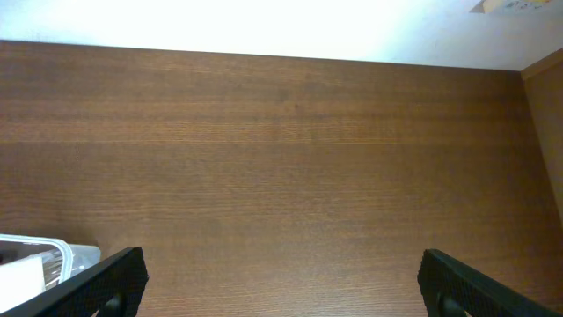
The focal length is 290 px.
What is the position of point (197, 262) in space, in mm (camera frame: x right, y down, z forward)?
(-105, 136, 367)

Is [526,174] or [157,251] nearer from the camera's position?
[157,251]

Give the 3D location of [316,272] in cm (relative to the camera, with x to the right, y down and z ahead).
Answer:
(5.1, 15.7, 38.9)

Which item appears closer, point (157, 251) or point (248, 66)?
point (157, 251)

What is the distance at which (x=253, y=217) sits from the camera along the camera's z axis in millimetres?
394

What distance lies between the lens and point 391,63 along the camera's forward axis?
1.641 feet

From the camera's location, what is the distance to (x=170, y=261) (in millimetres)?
363

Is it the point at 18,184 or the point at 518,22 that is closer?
the point at 18,184

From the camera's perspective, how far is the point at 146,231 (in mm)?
367

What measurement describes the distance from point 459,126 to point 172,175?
1.559 feet

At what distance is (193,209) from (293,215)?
137mm

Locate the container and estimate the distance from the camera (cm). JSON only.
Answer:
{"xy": [82, 256], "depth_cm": 30.1}

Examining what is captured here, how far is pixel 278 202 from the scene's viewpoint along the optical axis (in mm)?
405

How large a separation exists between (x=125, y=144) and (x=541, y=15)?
0.611 meters

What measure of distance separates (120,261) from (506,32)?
1.879 ft

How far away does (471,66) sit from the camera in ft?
1.722

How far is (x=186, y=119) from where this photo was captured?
1.358 feet

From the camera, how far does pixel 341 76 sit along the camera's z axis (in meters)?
0.476
